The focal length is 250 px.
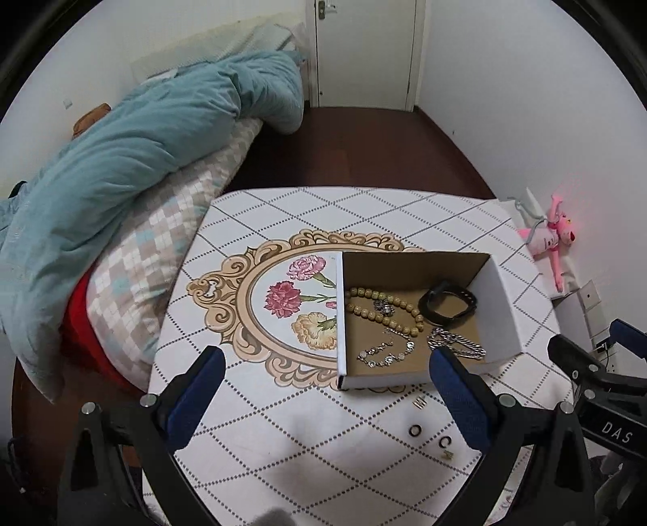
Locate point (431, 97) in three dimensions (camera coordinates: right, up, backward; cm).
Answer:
(82.7, 139.3, -144.5)

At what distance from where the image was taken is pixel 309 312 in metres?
0.279

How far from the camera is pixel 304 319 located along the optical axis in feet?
0.900

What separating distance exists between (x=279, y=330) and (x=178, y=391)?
0.647 ft

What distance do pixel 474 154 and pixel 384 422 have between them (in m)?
1.459

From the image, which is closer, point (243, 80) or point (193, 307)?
point (193, 307)

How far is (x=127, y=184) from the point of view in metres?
0.277

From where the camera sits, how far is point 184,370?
23.6 centimetres

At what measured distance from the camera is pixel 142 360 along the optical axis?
0.847ft

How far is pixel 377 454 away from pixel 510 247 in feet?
1.218

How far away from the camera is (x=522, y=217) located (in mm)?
705

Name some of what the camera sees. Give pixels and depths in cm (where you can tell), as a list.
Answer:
- bunched teal duvet [134,154]: 27.4 cm
- table [283,445]: 19.7 cm
- closed white door [366,53]
- checked cover [162,243]: 32.8 cm
- dark wooden floor [364,150]: 133.7 cm

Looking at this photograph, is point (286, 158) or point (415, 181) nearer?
point (415, 181)

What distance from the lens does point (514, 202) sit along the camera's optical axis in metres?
0.731

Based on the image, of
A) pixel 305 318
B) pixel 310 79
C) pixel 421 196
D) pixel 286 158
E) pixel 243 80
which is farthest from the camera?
pixel 310 79

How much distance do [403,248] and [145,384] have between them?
1.435 ft

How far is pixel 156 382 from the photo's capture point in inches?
8.81

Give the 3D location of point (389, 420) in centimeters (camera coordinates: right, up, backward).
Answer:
(6.2, -14.4, -20.9)
